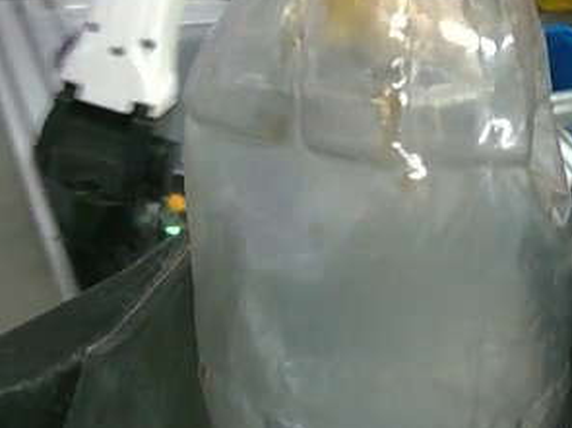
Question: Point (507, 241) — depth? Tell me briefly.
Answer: I'd estimate 93 millimetres.

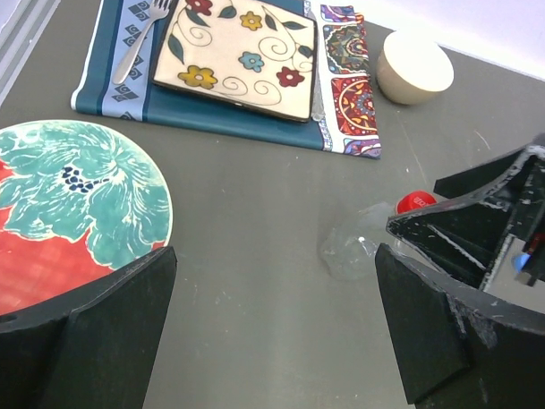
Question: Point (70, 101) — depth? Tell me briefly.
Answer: I'd estimate 410 millimetres.

